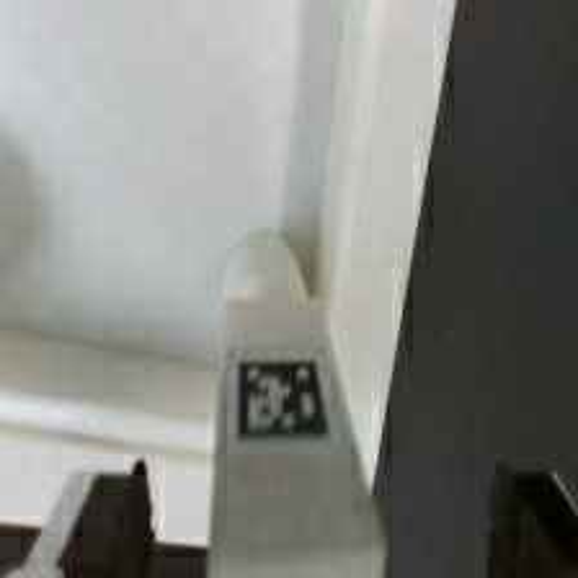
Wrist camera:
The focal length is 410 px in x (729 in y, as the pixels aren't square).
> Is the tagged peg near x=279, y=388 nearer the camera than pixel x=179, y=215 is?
yes
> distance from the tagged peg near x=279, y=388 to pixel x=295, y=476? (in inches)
0.8 inches
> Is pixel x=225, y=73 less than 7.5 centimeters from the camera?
no
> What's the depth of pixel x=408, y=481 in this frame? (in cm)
19.9 centimeters
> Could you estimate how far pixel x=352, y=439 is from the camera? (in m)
0.091 meters
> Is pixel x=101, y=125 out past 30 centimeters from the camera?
no
